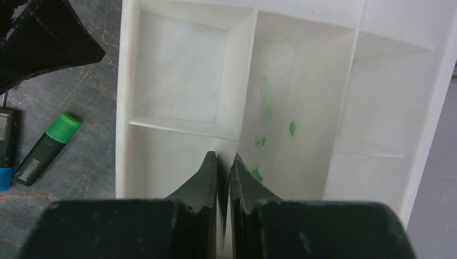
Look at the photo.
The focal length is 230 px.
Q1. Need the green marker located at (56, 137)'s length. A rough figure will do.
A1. 0.11 m

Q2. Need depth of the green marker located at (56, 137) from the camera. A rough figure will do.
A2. 0.29 m

